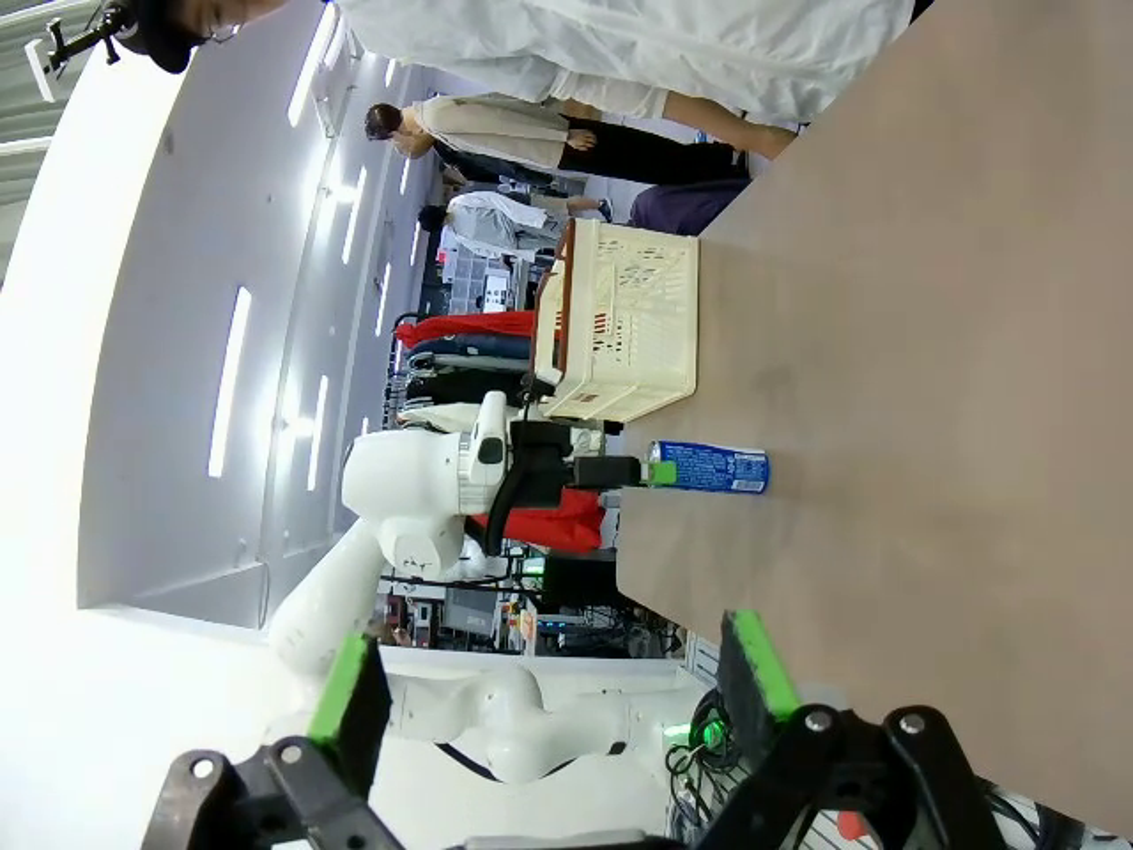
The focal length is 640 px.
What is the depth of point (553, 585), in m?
3.193
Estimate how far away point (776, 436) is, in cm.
67.6
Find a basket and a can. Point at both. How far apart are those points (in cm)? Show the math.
Basket: pixel (615, 305), depth ≈ 90.9 cm
Can: pixel (701, 468), depth ≈ 66.7 cm
Gap across the image ≈ 23.6 cm
Depth gap = 90.9 - 66.7 = 24.2 cm
Distance = √(gap across the image² + depth gap²) = √(23.6² + 24.2²) = 33.8 cm
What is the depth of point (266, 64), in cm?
279.0
